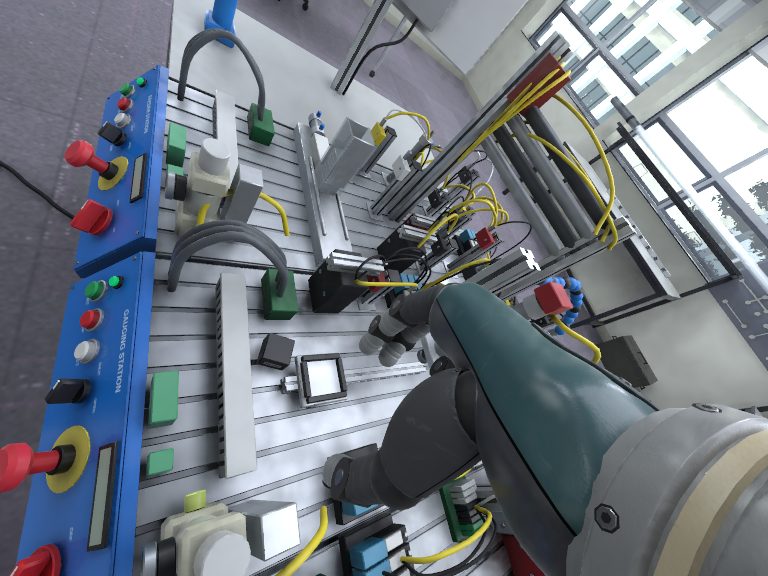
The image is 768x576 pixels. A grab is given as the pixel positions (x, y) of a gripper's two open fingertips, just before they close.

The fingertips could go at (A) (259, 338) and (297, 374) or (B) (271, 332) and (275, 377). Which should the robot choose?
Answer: B

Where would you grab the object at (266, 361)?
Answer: [[271, 385], [278, 326]]

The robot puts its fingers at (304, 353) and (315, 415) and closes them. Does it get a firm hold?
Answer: Yes

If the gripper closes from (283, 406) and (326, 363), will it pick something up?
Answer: No

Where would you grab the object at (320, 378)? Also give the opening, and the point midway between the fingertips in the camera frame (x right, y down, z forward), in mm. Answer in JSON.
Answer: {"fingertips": [[312, 352], [320, 414]], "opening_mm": 89, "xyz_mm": [-99, 139, 446]}

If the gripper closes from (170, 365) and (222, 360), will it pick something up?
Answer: No

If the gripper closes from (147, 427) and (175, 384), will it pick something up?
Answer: No

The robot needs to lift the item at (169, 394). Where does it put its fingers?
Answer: [[136, 405], [186, 398]]

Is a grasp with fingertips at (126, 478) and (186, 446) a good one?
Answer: Yes

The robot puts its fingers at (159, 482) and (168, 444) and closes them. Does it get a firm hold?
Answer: Yes

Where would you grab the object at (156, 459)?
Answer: [[132, 468], [183, 458]]

